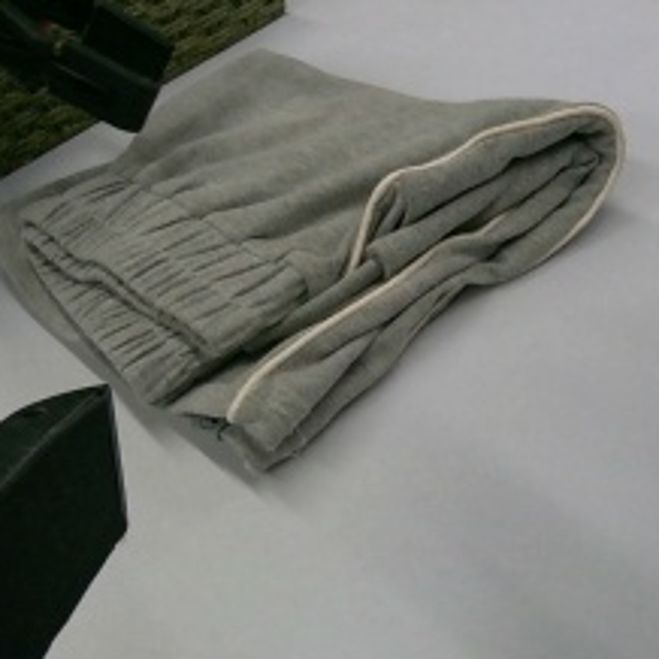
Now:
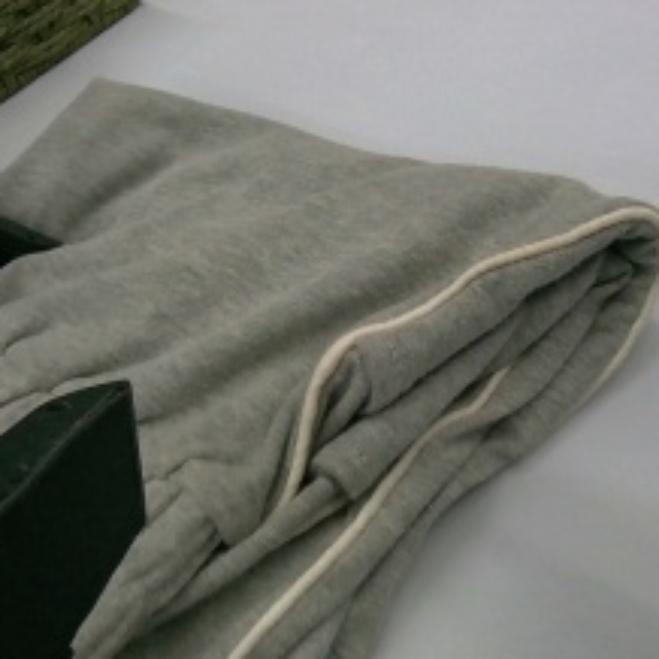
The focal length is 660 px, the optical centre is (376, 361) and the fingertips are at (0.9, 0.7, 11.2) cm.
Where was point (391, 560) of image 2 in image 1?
[410, 312]
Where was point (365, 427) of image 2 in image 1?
[400, 230]
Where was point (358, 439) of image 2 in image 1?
[395, 235]
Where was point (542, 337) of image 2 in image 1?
[529, 196]
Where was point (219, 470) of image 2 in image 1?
[311, 255]
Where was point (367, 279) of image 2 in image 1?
[415, 156]
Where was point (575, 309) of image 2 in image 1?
[554, 181]
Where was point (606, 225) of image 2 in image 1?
[571, 114]
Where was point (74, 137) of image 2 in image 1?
[231, 83]
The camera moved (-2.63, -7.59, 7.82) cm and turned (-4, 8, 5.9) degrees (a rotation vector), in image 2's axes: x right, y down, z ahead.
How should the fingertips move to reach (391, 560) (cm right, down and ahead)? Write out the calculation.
Same point in image 1: (410, 312)
Lens distortion: small
With the camera's turn undone = (410, 312) rotated by (4, -8, -5.9) degrees = (310, 267)
Shift in y = 267 - 560 = -293 px
Pixels from centre = 267 - 361 = -94 px
Depth = (focal length · move down - pixels from centre · move ahead) / shift = (660 · (-7.59) - (-94) · 7.82) / (-293) = (-5009.4 - (-735.08)) / (-293) = -4274.32 / (-293) = 14.6 cm
Right of the camera = (x - centre x) · depth / focal length = (391 - 376) · 14.6 / 660 = 0.3 cm
Down from the camera = (y - centre y) · depth / focal length = (560 - 361) · 14.6 / 660 = 4.4 cm
From the fingertips = (right, down, depth) - fingertips = (0.3, 4.4, 14.6) - (0.9, 0.7, 11.2) = (-0.6, 3.7, 3.4) cm
Between the fingers? no
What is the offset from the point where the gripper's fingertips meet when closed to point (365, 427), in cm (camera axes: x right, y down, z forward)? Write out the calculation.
Same point in image 1: (400, 230)
Lens distortion: small
With the camera's turn undone = (400, 230) rotated by (4, -8, -5.9) degrees = (291, 183)
Shift in y = 183 - 427 = -244 px
Pixels from centre = 183 - 361 = -178 px
Depth = (focal length · move down - pixels from centre · move ahead) / shift = (660 · (-7.59) - (-178) · 7.82) / (-244) = (-5009.4 - (-1391.96)) / (-244) = -3617.44 / (-244) = 14.8 cm
Right of the camera = (x - centre x) · depth / focal length = (365 - 376) · 14.8 / 660 = -0.2 cm
Down from the camera = (y - centre y) · depth / focal length = (427 - 361) · 14.8 / 660 = 1.5 cm
From the fingertips = (right, down, depth) - fingertips = (-0.2, 1.5, 14.8) - (0.9, 0.7, 11.2) = (-1.1, 0.8, 3.6) cm
Between the fingers? no
